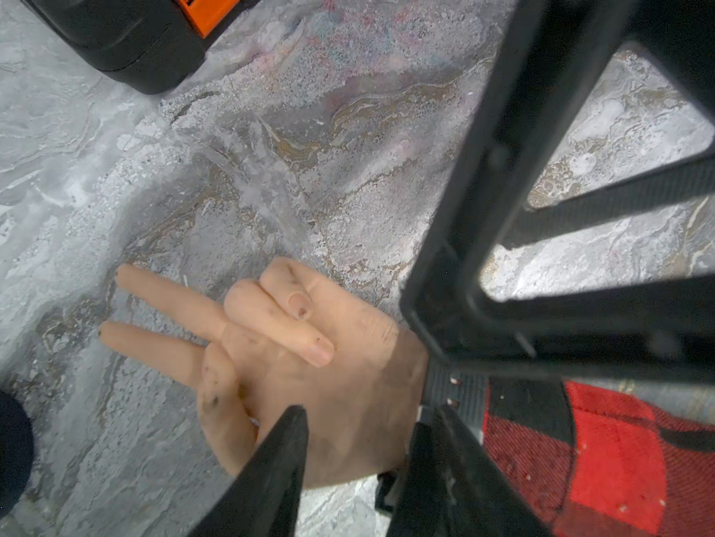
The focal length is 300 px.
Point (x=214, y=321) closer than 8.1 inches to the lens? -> Yes.
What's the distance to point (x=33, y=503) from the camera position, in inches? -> Approximately 7.4 inches.
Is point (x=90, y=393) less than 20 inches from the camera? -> Yes.
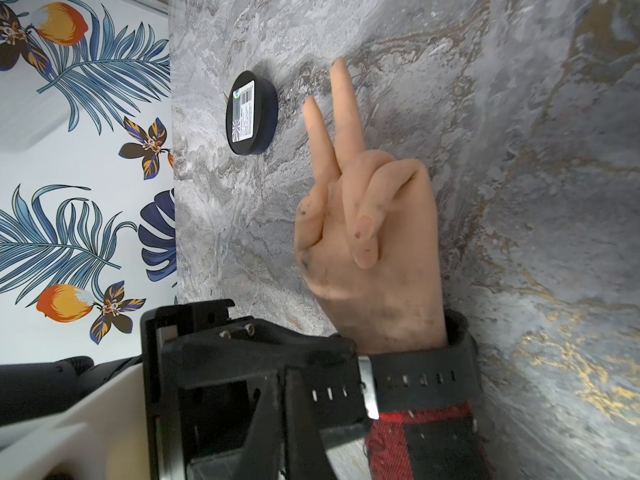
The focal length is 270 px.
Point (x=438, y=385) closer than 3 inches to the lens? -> No.
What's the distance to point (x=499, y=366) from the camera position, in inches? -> Approximately 6.1 inches.
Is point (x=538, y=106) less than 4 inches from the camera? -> No.
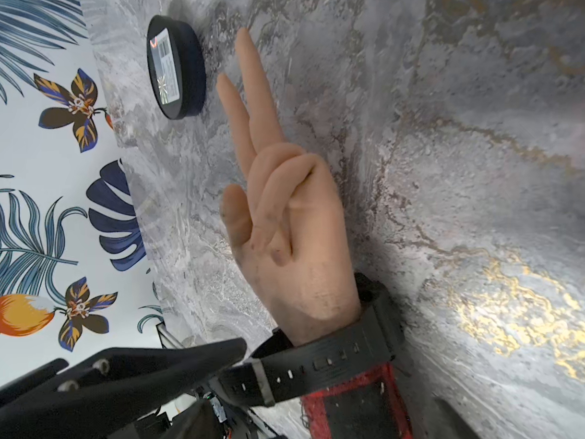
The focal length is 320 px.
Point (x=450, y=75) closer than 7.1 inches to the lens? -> Yes.
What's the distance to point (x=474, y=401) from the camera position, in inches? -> Approximately 6.1 inches.
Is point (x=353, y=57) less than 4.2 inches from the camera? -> No.
